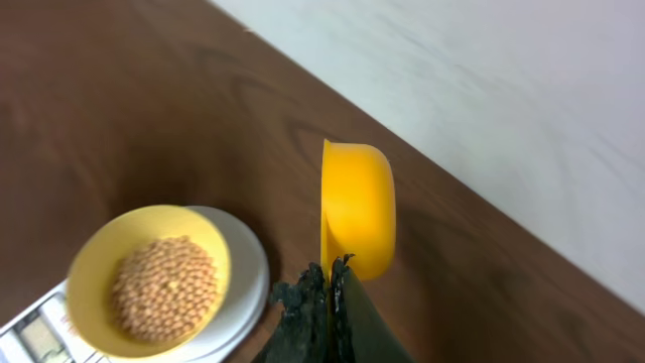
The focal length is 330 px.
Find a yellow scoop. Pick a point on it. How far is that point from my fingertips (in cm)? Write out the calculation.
Where the fingertips would meet: at (318, 299), depth ≈ 9.5 cm
Yellow scoop: at (357, 201), depth ≈ 12.3 cm
Ahead = object depth - fingertip depth = 12.3 - 9.5 = 2.8 cm
Right of the fingertips ≈ 1.4 cm
Down from the fingertips ≈ -2.7 cm
Total distance = √(ahead² + right² + down²) = √(2.8² + 1.4² + (-2.7)²) = 4.1 cm
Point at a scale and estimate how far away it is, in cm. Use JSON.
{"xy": [220, 337], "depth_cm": 28.3}
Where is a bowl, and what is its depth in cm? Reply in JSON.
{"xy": [148, 223], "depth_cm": 29.3}
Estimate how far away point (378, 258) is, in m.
0.13
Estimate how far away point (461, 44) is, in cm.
35.7
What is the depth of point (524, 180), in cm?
41.1
